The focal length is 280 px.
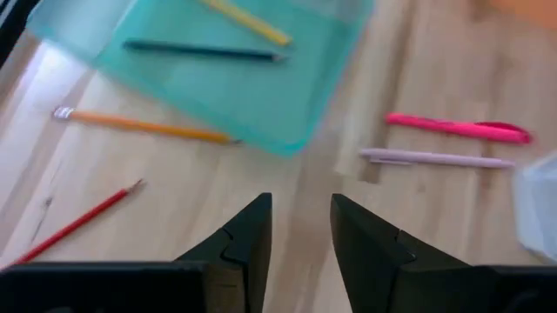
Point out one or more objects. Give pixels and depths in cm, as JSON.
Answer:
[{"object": "pink pen", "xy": [457, 130], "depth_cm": 27.1}, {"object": "pale pen", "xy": [434, 159], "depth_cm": 26.7}, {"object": "red pencil", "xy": [77, 223], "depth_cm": 25.8}, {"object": "orange-yellow pencil", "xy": [144, 127], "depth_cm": 27.9}]

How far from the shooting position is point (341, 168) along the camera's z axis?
10.65 inches

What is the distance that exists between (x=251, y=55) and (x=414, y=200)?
0.219 m

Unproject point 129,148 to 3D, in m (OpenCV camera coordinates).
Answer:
(-0.148, -0.010, 0.275)

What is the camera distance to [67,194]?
26.6 centimetres

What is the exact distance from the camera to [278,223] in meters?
0.259

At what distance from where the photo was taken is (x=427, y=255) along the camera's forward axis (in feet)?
0.203

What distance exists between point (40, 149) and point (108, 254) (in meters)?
0.127

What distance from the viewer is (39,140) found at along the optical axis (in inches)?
10.90

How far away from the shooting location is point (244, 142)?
0.905 ft

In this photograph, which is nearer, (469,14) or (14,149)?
(14,149)

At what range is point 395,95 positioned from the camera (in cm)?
28.8

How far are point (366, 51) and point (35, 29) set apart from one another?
1.178 feet

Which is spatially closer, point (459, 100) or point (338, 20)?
point (459, 100)

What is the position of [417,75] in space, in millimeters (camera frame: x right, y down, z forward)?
(143, -87, 293)

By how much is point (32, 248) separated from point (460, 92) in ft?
1.445

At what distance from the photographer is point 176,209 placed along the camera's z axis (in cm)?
26.2
